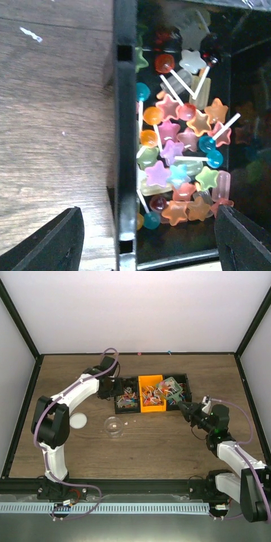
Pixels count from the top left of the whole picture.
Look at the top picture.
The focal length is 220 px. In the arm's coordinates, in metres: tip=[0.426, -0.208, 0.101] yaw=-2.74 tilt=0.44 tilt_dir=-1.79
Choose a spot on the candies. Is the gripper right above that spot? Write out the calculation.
Candies: at (177, 171)
Going straight down, the gripper lands at: (144, 210)
Offset right in the image ≈ 0.045 m
Offset up in the image ≈ 0.001 m
Image right, in the arm's axes = (cos(yaw), sin(yaw)) = (cos(-2.74), sin(-2.74)) = (-0.920, -0.391)
Image up, in the arm's axes = (-sin(yaw), cos(yaw)) = (0.391, -0.920)
Move = offset right × image right + offset up × image up = 0.045 × (-0.920, -0.391) + 0.001 × (0.391, -0.920) = (-0.041, -0.019) m
Goal = tip + move = (0.426, -0.208) + (-0.041, -0.019) = (0.385, -0.227) m
Distance to move = √((-0.041)² + (-0.019)²) = 0.045 m
Lined up (within 0.02 m)? 0.045 ≥ 0.02, so no
